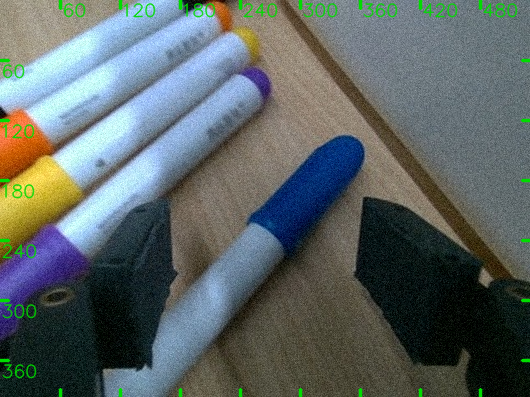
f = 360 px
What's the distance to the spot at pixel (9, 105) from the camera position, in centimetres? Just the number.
11.5
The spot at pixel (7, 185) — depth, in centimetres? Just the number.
10.1
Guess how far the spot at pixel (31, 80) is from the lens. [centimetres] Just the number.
11.8
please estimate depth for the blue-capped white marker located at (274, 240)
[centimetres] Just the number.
11.0
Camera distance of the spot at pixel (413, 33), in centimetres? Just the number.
10.8
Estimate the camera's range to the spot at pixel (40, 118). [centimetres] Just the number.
11.2
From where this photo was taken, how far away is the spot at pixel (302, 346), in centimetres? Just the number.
10.7
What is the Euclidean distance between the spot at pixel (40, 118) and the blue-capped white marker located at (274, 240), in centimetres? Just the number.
8.6
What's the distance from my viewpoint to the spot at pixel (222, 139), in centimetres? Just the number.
12.4
